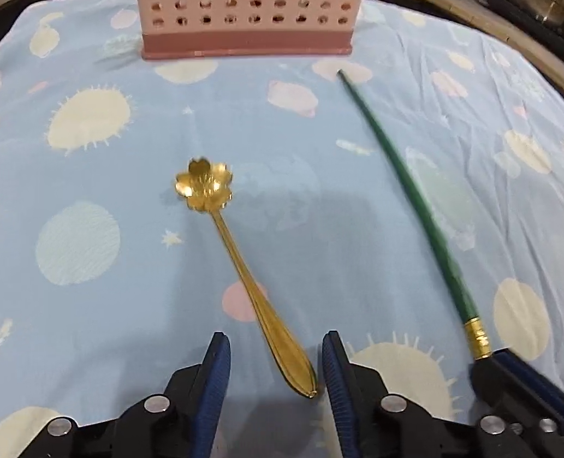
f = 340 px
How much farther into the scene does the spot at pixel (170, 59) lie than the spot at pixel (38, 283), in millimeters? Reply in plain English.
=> The spot at pixel (170, 59) sits deeper in the scene than the spot at pixel (38, 283), by 110 mm.
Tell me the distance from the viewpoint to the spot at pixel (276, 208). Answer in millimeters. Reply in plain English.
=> Relative to the camera, the spot at pixel (276, 208) sits at a depth of 162 mm.
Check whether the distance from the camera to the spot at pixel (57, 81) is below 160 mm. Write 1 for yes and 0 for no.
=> 0
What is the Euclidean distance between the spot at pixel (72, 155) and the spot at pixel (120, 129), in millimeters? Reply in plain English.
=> The vector from the spot at pixel (72, 155) to the spot at pixel (120, 129) has a length of 34 mm.
